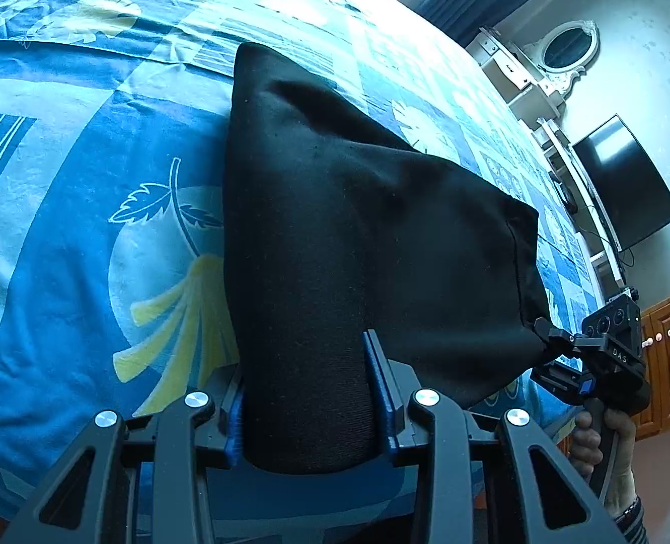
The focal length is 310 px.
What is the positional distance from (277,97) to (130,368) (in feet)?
0.52

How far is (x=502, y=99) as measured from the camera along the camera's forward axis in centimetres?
107.3

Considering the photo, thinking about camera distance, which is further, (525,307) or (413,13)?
(413,13)

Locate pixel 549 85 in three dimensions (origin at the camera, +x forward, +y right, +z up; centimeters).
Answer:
(176.1, 183.4, 151.5)

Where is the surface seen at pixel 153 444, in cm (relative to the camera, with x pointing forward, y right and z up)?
(5.9, -4.5, -4.4)

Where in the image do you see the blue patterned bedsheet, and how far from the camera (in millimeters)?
(61, 190), 109 millimeters

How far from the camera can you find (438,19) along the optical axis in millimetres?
2116

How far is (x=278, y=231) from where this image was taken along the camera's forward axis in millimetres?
105

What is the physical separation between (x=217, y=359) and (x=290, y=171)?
87mm

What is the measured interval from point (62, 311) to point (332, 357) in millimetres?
116

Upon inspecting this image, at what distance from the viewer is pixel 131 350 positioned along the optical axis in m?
0.11

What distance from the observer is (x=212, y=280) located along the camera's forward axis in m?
0.14

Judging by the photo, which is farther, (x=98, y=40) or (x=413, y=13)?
(x=413, y=13)

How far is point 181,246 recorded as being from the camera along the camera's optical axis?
0.14m

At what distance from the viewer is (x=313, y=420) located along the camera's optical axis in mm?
84

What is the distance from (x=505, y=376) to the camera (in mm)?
164

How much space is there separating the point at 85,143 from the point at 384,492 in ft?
0.89
